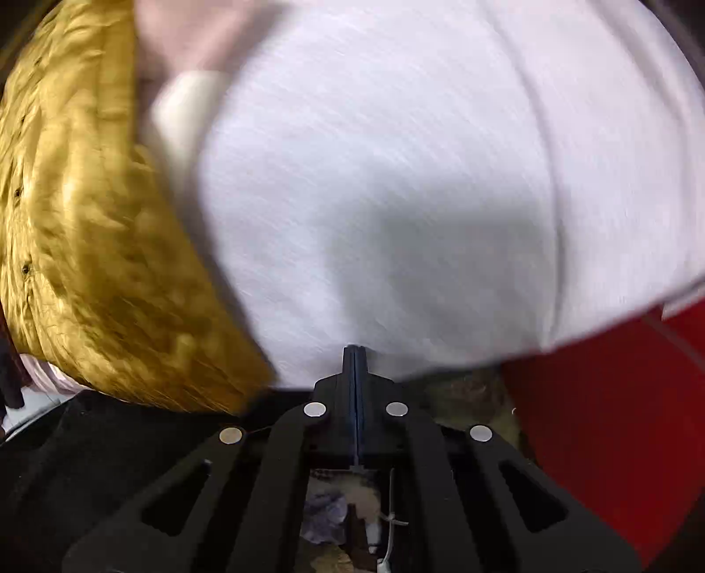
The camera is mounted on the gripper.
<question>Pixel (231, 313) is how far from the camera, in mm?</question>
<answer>Depth: 115 mm.</answer>
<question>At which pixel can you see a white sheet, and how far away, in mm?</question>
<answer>(397, 176), 90 mm</answer>
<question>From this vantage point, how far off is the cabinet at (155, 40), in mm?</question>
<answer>I don't see any cabinet in this image.</answer>
